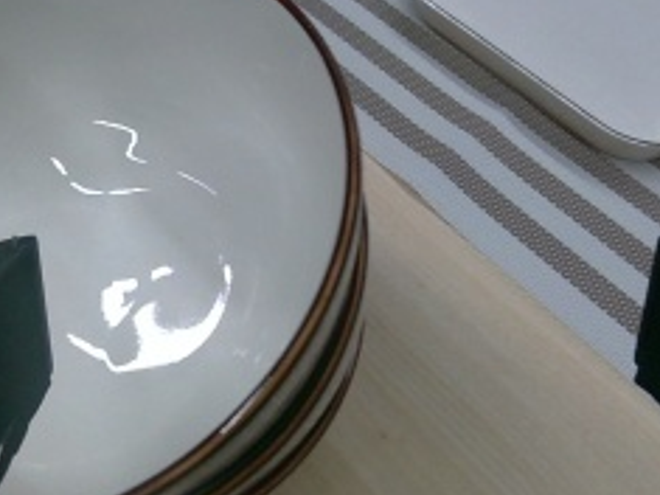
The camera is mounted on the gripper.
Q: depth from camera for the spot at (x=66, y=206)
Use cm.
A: 17.0 cm.
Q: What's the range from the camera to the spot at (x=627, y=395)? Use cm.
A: 21.3 cm.
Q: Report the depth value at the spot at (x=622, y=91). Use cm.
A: 27.2 cm.
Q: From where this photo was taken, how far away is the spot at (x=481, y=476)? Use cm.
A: 19.9 cm.
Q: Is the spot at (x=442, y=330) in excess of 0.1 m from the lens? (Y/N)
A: Y.
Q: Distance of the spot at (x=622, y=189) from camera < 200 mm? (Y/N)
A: N.
